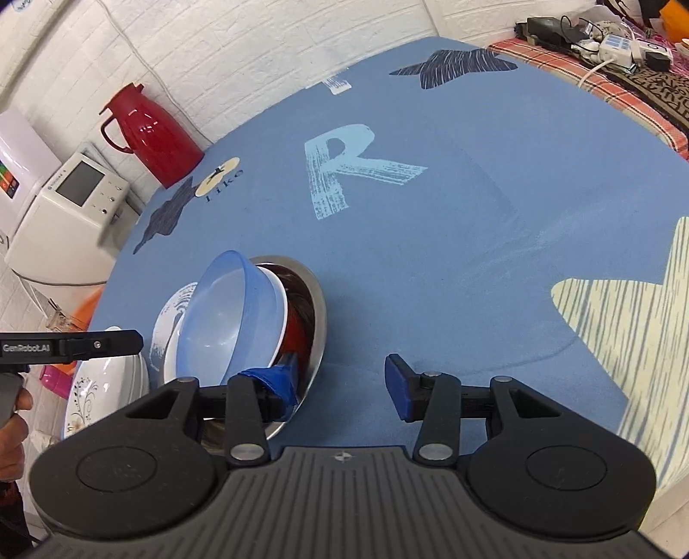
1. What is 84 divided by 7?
84 divided by 7 is 12.
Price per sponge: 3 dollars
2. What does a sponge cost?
3 dollars.
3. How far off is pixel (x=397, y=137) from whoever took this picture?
33.9 centimetres
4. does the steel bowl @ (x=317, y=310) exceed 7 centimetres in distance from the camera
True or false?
True
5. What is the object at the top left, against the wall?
It's a red jug with a handle.
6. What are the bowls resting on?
A blue patterned cloth.
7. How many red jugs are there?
Just one.
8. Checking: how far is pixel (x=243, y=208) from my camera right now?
40.3 centimetres
